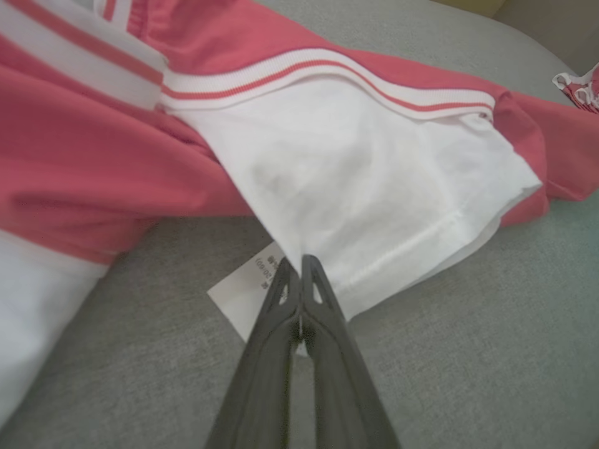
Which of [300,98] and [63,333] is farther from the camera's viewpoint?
[300,98]

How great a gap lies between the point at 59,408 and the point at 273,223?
8.6cm

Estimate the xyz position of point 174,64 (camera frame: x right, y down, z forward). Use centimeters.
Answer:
(-4.9, -6.3, 12.1)

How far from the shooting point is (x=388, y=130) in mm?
135

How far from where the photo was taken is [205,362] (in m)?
0.105

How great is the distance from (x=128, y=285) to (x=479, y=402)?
0.163 meters

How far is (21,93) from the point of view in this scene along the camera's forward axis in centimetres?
7.1

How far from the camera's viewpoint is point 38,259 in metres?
0.078

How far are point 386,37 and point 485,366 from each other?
0.274 metres

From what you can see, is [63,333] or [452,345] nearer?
[63,333]

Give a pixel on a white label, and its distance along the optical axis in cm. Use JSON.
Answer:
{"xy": [239, 293], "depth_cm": 12.0}

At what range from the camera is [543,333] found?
0.173 meters

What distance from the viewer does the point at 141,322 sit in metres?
0.103

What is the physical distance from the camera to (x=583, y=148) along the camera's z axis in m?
0.195

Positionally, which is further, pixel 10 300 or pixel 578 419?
pixel 578 419

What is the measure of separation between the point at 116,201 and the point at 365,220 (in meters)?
0.084

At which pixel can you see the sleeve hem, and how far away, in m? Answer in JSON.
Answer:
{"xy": [398, 262], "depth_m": 0.122}

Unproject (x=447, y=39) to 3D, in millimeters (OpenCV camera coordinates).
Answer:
(161, -202, 333)

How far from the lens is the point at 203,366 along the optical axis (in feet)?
0.341
